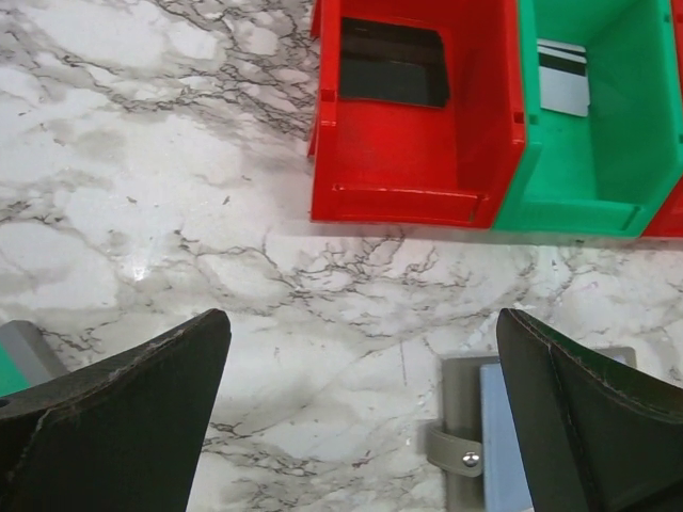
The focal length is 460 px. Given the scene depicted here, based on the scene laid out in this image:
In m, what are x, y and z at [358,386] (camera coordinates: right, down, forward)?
(0.011, 0.085, 0.301)

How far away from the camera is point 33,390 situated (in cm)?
8.6

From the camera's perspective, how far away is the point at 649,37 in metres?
0.30

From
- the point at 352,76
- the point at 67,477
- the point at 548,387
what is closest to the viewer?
the point at 67,477

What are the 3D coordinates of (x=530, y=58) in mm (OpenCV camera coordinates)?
(115, -120, 270)

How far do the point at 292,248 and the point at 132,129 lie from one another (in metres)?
0.12

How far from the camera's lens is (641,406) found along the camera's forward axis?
2.65 inches

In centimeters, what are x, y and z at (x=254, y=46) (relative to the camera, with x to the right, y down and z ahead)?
(-5.9, -14.5, 32.7)

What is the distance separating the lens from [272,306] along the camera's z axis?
30.1 cm

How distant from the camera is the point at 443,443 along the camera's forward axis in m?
0.28

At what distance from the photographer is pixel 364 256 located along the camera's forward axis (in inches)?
12.41

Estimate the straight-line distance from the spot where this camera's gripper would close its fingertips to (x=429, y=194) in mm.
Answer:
153

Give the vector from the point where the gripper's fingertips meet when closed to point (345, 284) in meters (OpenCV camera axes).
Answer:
(-0.005, -0.002, 0.162)

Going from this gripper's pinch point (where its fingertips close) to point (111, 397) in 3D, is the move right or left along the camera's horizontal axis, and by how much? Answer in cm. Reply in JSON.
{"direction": "left", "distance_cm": 4.9}

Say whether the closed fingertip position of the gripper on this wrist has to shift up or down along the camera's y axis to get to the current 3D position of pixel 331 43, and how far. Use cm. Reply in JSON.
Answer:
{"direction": "up", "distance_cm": 13.4}

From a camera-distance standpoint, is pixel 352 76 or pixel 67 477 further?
pixel 352 76

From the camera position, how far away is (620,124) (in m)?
0.33

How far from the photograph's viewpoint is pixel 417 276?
1.048 feet

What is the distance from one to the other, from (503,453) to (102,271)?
270mm

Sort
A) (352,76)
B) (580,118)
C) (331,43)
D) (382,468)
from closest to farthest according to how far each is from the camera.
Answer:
(331,43), (382,468), (352,76), (580,118)

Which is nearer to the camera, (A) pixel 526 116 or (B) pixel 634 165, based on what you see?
(A) pixel 526 116

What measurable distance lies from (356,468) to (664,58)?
1.118 ft

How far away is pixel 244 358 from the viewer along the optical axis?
29.3cm

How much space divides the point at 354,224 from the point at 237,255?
0.08 meters

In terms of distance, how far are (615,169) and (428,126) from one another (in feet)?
0.48

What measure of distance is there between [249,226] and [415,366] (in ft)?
0.47
